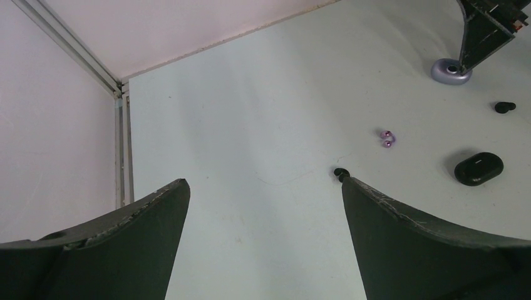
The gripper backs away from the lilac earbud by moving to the left.
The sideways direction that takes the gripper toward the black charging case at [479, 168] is right.
